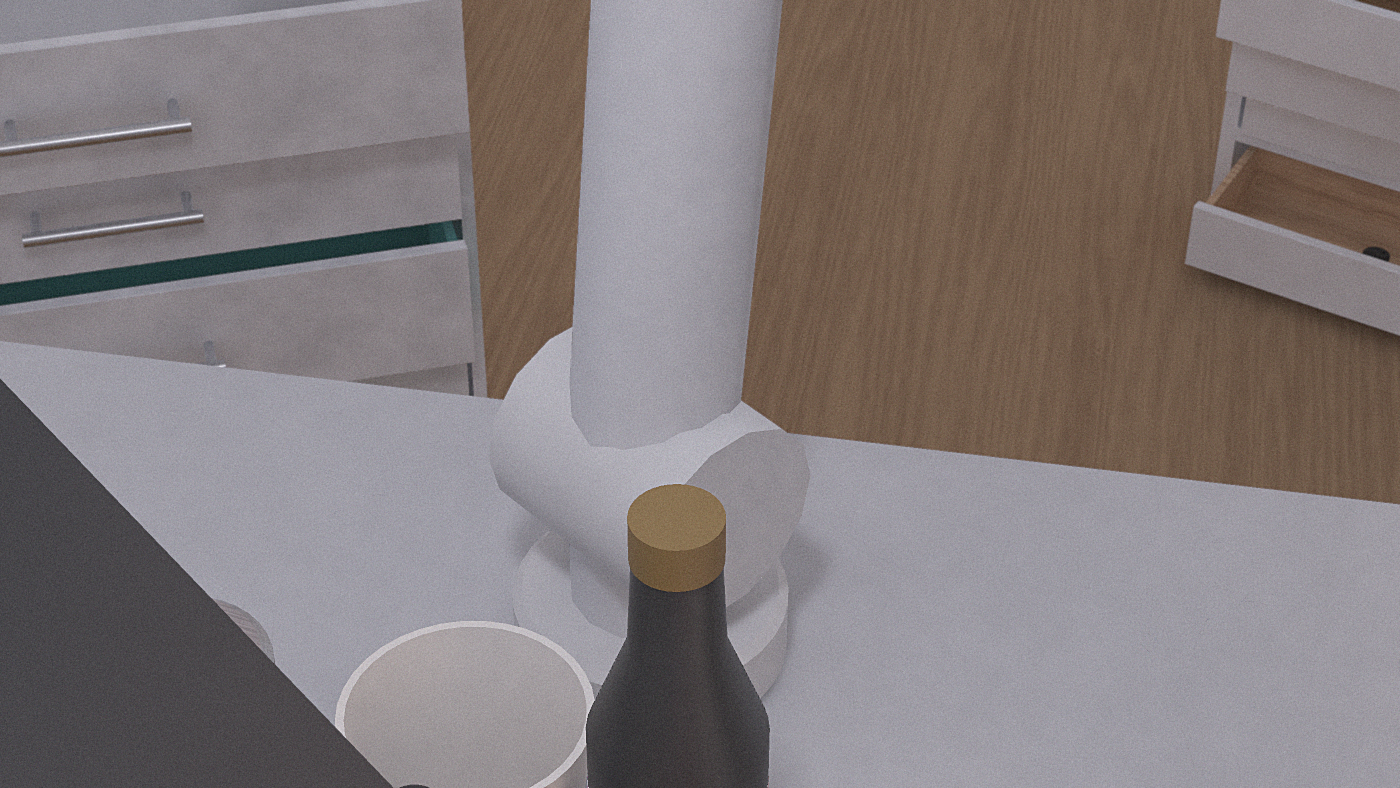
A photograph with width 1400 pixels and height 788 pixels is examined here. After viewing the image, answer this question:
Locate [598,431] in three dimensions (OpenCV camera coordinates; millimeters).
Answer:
(-38, 14, 966)

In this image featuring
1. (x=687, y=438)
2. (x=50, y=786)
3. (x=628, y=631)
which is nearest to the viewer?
(x=50, y=786)

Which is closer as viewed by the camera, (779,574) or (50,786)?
(50,786)

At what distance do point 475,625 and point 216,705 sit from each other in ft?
1.005

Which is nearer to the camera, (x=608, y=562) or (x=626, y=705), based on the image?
(x=626, y=705)

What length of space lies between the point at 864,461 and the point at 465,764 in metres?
0.279

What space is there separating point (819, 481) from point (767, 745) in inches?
12.51

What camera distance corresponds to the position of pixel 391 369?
2.083m

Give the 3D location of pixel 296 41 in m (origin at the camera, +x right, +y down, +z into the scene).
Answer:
(-0.281, -0.246, 1.810)

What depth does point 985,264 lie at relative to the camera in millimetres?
2655

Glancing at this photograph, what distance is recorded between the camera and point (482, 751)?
3.128ft

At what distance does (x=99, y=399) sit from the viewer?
1.190 m

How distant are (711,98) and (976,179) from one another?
192.0 cm

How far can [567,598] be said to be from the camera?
3.414 feet

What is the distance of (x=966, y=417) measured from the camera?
246.8 centimetres

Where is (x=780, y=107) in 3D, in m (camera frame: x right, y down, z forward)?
(0.089, -0.318, 2.877)

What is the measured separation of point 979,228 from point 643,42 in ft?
6.113

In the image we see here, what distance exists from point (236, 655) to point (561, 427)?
359mm

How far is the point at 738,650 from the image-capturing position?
3.341 feet

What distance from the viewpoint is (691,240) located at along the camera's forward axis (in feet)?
2.983

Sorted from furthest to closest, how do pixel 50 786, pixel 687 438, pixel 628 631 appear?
1. pixel 687 438
2. pixel 628 631
3. pixel 50 786

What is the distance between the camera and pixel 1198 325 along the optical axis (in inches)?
101.49
